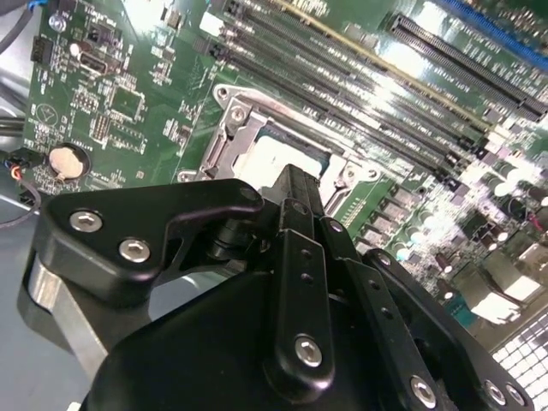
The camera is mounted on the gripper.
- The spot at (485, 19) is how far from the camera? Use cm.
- About 14.6 cm
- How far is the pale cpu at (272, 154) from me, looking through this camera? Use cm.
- About 18.8 cm
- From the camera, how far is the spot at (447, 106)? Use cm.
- About 17.6 cm
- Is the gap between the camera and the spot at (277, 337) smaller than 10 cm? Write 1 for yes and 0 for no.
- 1
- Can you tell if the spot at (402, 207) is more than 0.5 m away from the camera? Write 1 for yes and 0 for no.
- 0
